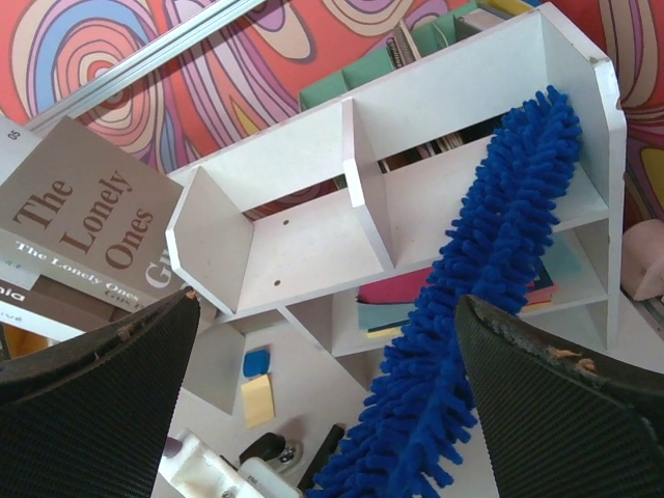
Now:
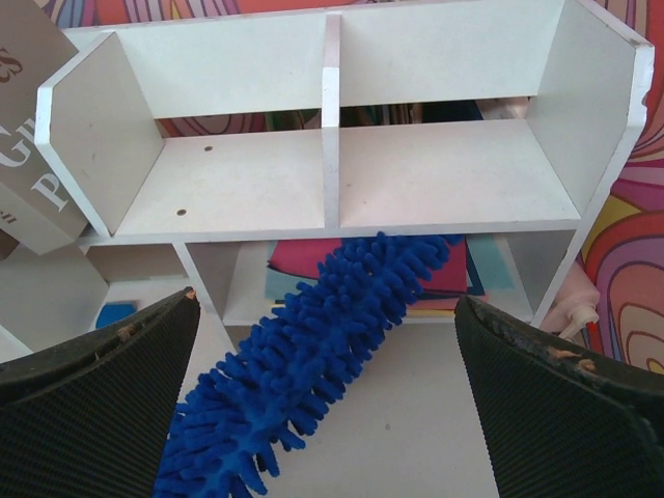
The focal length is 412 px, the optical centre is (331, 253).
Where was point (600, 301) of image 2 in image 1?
out of view
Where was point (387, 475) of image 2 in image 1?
hidden
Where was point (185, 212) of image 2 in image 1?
[279, 282]
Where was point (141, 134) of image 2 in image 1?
[236, 229]
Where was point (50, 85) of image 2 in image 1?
[171, 227]
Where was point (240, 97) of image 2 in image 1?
[298, 178]
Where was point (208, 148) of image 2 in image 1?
[285, 222]
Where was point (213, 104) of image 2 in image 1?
[280, 189]
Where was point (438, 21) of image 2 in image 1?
[433, 74]
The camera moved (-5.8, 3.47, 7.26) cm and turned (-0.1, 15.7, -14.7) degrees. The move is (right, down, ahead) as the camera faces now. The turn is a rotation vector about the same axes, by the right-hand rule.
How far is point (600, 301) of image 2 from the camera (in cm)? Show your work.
In image 1: out of view, so can't triangulate
Depth by eye ≈ 49.3 cm
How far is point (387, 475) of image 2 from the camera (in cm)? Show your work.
In image 1: hidden, so can't triangulate
Depth by eye ≈ 42.3 cm
